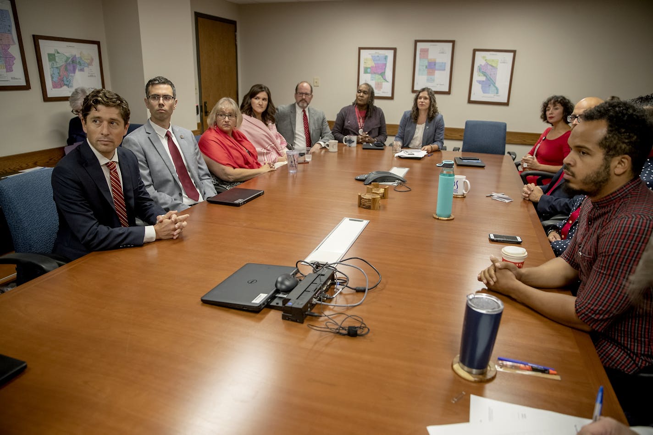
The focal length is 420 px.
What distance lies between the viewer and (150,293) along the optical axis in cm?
131

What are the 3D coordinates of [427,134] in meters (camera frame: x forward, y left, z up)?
(4.55, -1.10, 0.90)

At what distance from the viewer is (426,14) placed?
5680 millimetres

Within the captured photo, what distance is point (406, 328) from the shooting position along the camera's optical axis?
1144 mm

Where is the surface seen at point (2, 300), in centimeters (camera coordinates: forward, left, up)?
(127, 99, -25)

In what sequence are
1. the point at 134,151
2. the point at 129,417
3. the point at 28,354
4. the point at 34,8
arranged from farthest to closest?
the point at 34,8, the point at 134,151, the point at 28,354, the point at 129,417

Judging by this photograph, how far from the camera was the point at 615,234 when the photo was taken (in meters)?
1.13

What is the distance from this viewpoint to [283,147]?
163 inches

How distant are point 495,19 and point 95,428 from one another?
6148 millimetres

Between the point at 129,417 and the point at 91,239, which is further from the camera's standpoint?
the point at 91,239

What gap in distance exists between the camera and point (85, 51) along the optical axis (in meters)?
4.09

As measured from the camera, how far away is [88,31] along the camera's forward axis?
4.11 m

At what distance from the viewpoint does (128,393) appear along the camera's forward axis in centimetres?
90

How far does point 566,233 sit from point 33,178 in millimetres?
2618

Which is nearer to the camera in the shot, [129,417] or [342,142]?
[129,417]

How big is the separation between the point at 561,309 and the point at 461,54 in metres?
5.29

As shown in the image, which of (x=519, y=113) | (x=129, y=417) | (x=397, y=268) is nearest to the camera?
(x=129, y=417)

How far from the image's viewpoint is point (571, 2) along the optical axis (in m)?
5.23

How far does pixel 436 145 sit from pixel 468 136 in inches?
24.3

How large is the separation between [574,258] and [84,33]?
4572 millimetres

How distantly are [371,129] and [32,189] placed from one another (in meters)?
3.64

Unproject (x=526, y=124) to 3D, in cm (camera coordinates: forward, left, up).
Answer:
(574, -275, 127)
